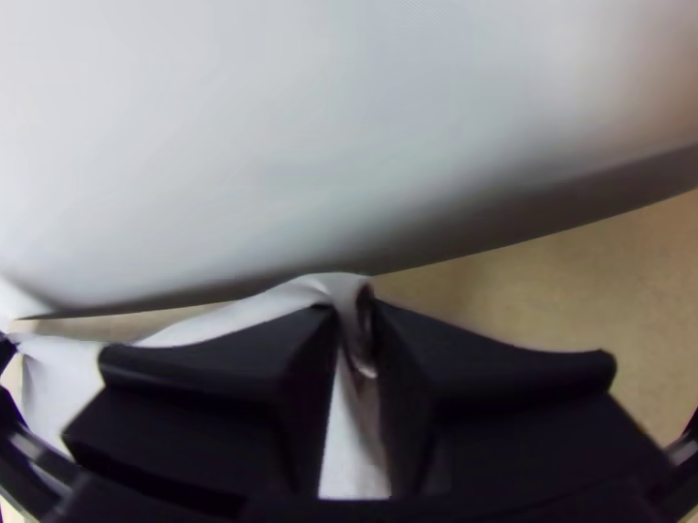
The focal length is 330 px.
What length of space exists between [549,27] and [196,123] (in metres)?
0.158

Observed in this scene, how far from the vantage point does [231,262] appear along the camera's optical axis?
221 mm

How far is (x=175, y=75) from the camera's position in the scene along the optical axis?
106 millimetres

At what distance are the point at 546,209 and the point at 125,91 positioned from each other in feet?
0.789

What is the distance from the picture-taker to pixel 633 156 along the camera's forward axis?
14.4 centimetres

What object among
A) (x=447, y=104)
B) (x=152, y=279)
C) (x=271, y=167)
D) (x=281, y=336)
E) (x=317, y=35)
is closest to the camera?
(x=281, y=336)

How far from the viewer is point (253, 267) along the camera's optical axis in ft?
0.741

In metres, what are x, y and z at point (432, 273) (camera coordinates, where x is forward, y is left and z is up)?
(0.155, -0.040, -0.006)

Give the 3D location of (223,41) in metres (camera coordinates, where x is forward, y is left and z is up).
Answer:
(0.097, 0.048, 0.080)

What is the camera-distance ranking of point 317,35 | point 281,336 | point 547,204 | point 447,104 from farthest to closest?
point 547,204, point 447,104, point 317,35, point 281,336

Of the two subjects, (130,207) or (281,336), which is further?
(130,207)

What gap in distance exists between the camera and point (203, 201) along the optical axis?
171 mm

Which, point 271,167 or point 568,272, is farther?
point 271,167

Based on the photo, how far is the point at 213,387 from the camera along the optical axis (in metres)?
0.038

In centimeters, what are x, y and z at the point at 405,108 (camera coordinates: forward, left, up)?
(12.8, -2.4, 6.4)

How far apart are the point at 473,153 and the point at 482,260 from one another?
52 mm

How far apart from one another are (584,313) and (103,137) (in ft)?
0.787

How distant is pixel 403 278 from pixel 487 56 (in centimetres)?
10.8

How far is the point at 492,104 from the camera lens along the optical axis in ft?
0.410

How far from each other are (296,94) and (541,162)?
0.130m

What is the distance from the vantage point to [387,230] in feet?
0.645

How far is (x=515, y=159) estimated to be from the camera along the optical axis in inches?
5.96

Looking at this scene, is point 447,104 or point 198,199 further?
point 198,199
